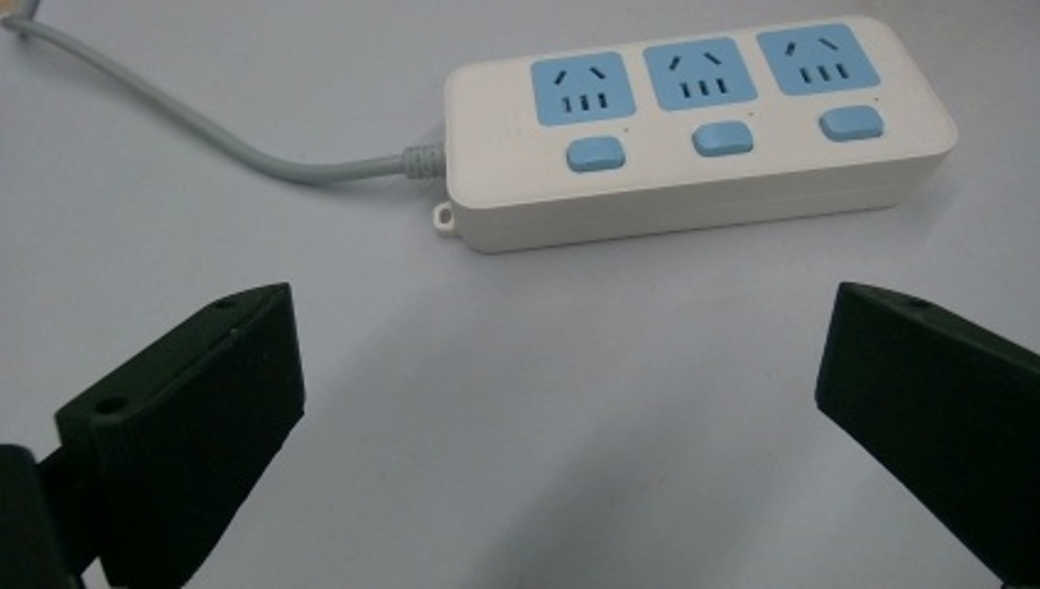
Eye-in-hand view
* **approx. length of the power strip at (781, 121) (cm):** 16.5
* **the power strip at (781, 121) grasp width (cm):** 7.1
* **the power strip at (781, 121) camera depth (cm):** 17.6
